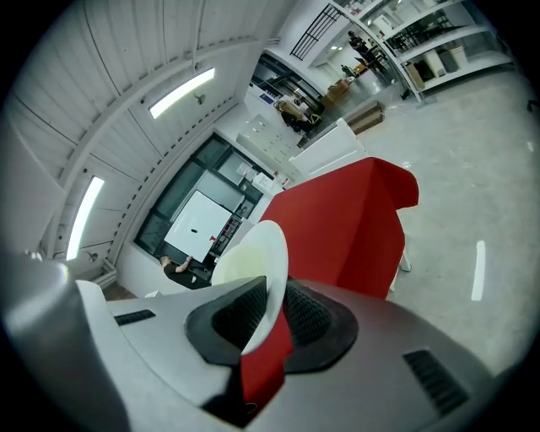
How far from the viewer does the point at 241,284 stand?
0.089 meters

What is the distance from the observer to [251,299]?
8.5 centimetres

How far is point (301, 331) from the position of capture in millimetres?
78

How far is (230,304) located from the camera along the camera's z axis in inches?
2.54

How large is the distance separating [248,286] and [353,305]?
0.071 metres

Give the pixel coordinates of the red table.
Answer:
[346,220]

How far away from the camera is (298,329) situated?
3.21 inches

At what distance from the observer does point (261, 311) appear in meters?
0.098

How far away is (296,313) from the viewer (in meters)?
0.085

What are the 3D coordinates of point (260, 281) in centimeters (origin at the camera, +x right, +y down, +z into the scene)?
(-1.1, 5.0, 9.8)

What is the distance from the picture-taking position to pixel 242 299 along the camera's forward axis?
0.076 metres

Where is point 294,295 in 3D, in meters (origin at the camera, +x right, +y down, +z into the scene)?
(0.016, 0.059, 0.089)
